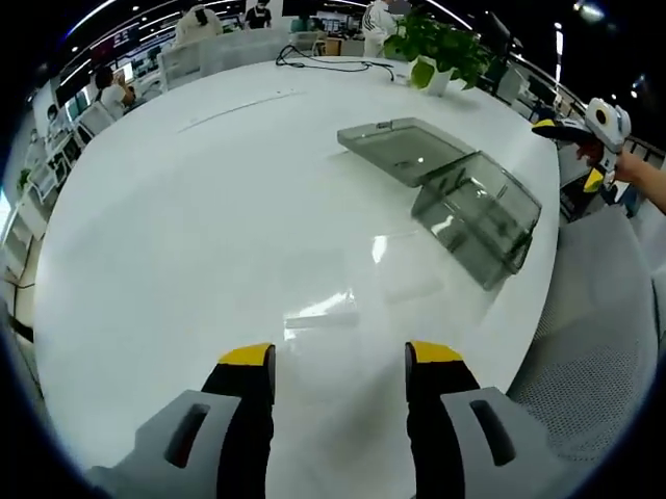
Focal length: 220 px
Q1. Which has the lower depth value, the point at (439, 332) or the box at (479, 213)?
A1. the point at (439, 332)

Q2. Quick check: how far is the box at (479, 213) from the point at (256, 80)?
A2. 0.647 m

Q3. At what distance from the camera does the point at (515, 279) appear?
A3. 0.180 m

